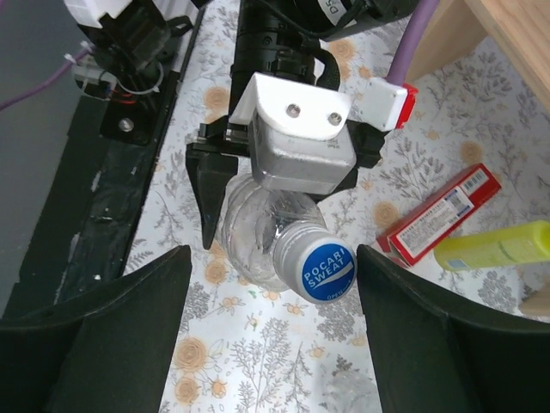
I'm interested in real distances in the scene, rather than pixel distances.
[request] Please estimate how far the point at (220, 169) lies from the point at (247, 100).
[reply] roughly 0.044m
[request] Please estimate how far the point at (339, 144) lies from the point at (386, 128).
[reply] roughly 0.023m
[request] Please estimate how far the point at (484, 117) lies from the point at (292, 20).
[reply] roughly 0.479m
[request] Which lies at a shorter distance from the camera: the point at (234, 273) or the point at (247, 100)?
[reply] the point at (247, 100)
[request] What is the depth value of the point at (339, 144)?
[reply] roughly 0.145m
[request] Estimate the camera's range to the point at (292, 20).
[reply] roughly 0.203m
